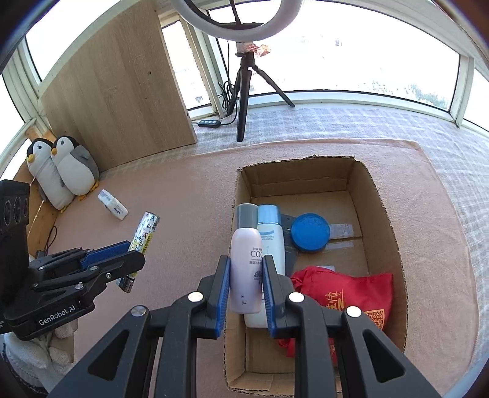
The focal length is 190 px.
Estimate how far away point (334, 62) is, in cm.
35.0
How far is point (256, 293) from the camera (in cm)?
10.2
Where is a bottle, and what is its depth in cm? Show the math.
Location: (245, 253)
Opposite edges: (230, 258), (261, 258)
Size in pixels = 261 - 230 = 31 px
True size ≈ 1.8 cm
Distance from the camera = focal length × true size / size in pixels = 190 × 1.8 / 31 = 11.0 cm
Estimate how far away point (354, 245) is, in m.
0.21
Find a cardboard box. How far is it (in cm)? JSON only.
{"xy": [336, 188], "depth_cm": 25.6}
